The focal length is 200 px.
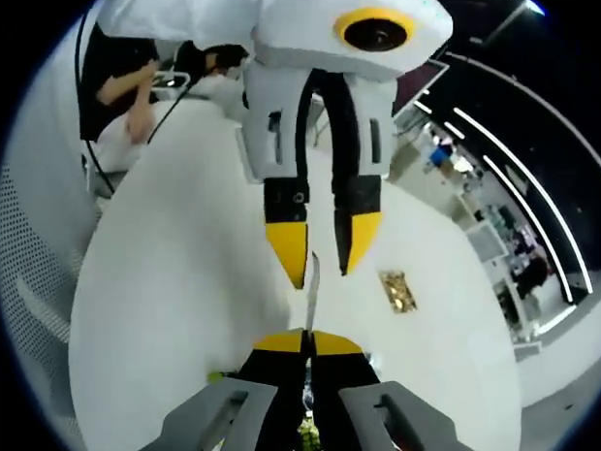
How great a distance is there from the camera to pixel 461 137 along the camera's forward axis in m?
3.321

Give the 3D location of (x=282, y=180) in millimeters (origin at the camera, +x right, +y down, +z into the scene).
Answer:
(-9, -22, 99)

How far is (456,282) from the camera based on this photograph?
1.240 feet

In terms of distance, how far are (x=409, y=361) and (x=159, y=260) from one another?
285 mm

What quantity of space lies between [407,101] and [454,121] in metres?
4.883

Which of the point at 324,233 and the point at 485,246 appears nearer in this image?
the point at 324,233

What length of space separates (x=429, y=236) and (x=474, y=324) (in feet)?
0.861

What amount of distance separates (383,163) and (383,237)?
23.8 cm

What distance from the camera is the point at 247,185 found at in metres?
0.247

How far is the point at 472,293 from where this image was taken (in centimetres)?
40.1

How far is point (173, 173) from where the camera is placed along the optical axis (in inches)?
7.98

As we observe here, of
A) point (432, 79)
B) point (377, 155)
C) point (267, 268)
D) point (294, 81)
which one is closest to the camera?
point (294, 81)

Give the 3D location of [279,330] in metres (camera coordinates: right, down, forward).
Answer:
(-0.018, 0.085, 0.151)

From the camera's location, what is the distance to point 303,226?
0.107 meters

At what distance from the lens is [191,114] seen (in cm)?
30.3

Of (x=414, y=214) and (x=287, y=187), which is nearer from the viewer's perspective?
(x=287, y=187)

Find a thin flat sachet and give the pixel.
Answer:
[312,284]

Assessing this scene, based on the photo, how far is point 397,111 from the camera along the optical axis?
412 millimetres
